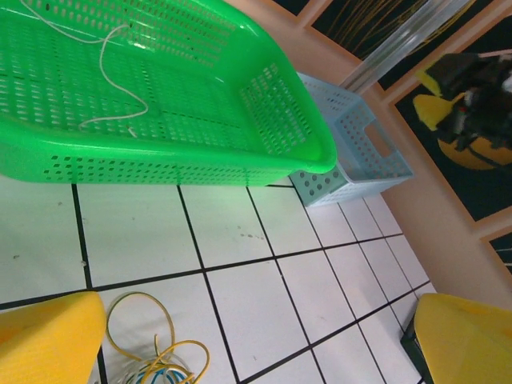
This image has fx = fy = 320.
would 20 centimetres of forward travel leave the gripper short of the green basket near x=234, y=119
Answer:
Yep
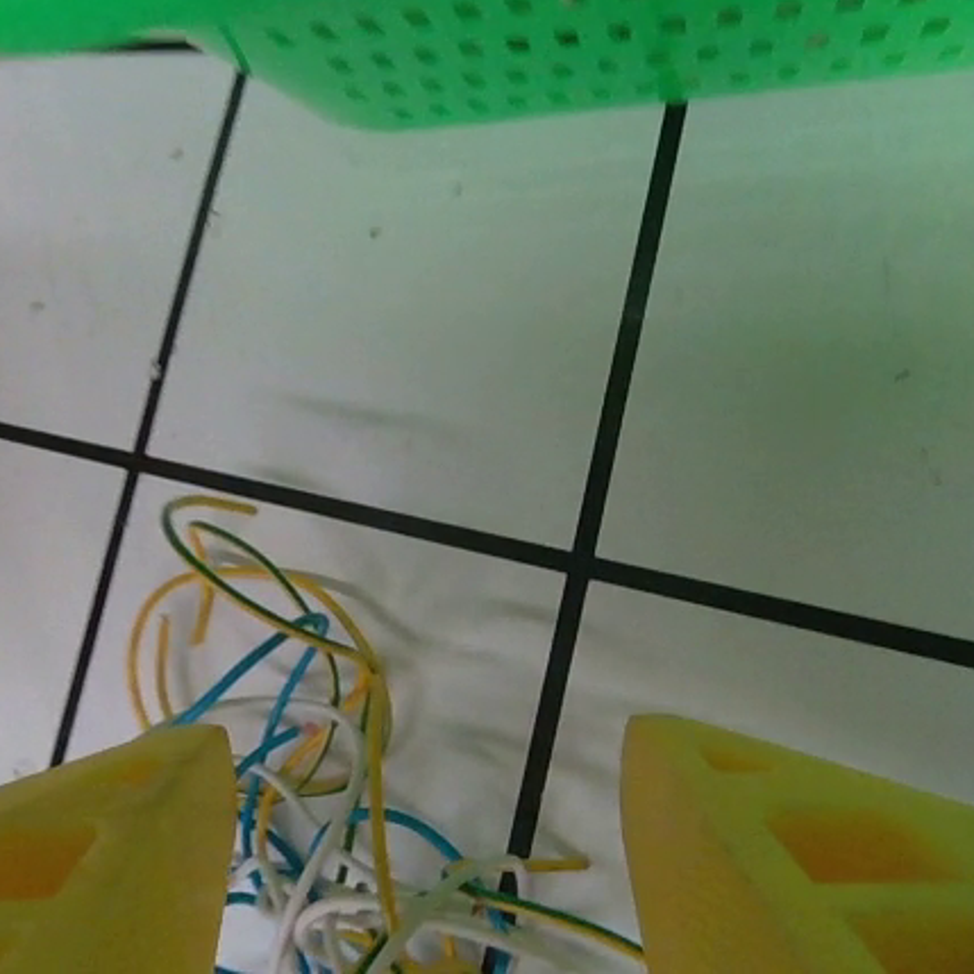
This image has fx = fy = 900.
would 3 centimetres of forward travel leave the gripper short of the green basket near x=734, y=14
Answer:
Yep
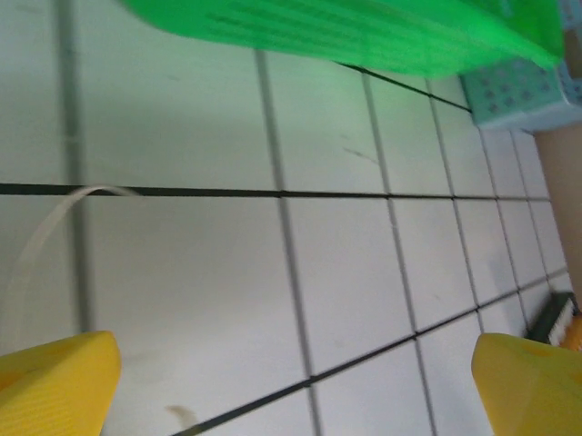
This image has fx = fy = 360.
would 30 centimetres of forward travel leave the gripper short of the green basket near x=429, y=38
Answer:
Nope
